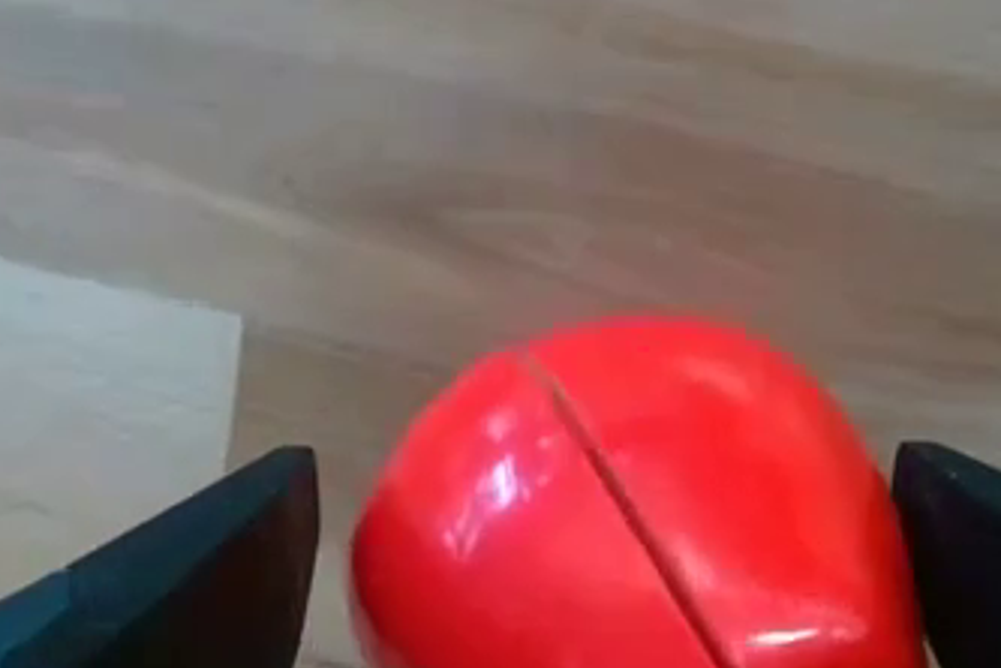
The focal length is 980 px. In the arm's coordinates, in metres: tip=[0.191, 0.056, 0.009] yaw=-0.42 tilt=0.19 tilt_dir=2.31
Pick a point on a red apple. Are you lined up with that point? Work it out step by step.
Red apple: at (641, 573)
Spot straight below the gripper: (621, 486)
Error right in the image: about 0.004 m
Error up in the image: about 0.004 m
Image right, in the arm's axes = (cos(yaw), sin(yaw)) = (cos(-0.42), sin(-0.42)) = (0.913, -0.408)
Image up, in the arm's axes = (-sin(yaw), cos(yaw)) = (0.408, 0.913)
Move = error right * image right + error up * image up = 0.004 * (0.913, -0.408) + 0.004 * (0.408, 0.913) = (0.005, 0.002) m
Goal = tip + move = (0.191, 0.056) + (0.005, 0.002) = (0.196, 0.058) m
Distance to move = sqrt(0.005^2 + 0.002^2) = 0.005 m
Lined up (within 0.02 m)? 0.005 < 0.02, so yes
